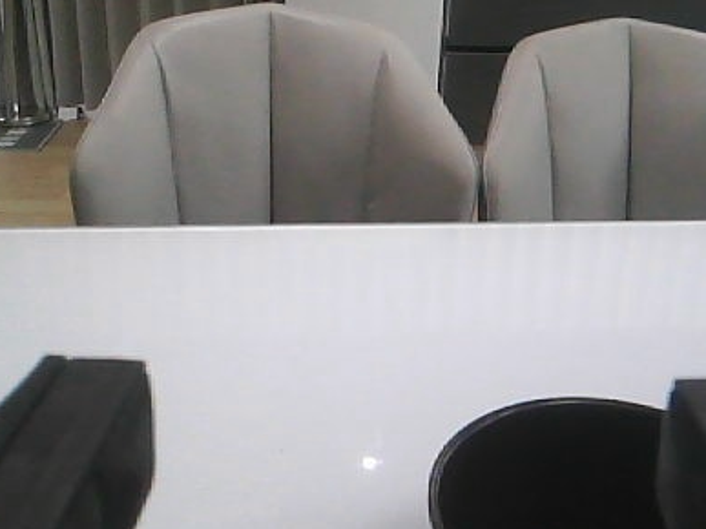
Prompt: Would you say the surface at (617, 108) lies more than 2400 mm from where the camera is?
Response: nope

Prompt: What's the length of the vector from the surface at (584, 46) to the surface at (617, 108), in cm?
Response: 9.8 cm

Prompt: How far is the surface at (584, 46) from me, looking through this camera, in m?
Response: 1.218 m

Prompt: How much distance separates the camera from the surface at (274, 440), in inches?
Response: 22.6 in

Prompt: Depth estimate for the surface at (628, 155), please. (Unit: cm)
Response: 124.1 cm

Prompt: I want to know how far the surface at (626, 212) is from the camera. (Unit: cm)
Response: 125.4 cm

